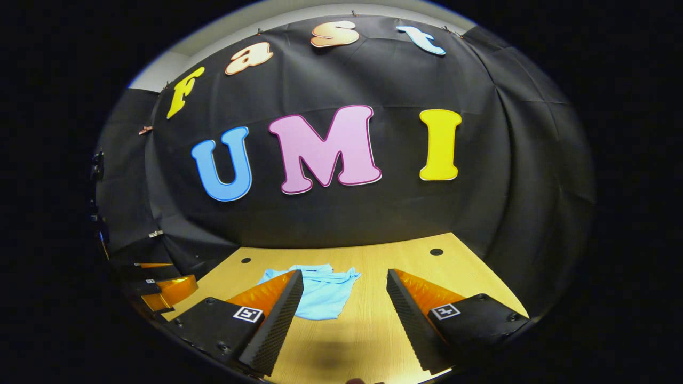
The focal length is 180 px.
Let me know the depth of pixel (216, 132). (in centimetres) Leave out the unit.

52.0

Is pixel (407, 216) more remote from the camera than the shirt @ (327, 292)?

Yes

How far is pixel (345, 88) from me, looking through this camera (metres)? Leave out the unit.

0.463

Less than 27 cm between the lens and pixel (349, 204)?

No

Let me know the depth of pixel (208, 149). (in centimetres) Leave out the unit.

52.6

